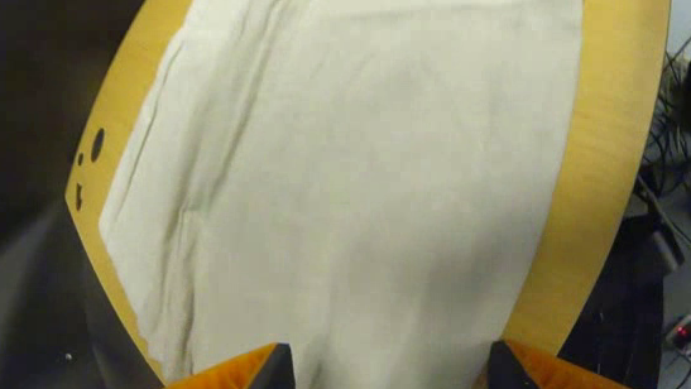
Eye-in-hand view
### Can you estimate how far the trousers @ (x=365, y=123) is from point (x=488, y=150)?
approximately 7.0 centimetres

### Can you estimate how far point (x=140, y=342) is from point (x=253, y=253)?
approximately 19.0 centimetres

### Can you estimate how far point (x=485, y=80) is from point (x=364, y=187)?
approximately 8.3 centimetres

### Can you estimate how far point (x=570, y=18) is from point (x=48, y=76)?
approximately 71.0 centimetres

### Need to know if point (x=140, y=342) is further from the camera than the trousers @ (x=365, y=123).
yes

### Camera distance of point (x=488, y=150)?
approximately 16.4 centimetres

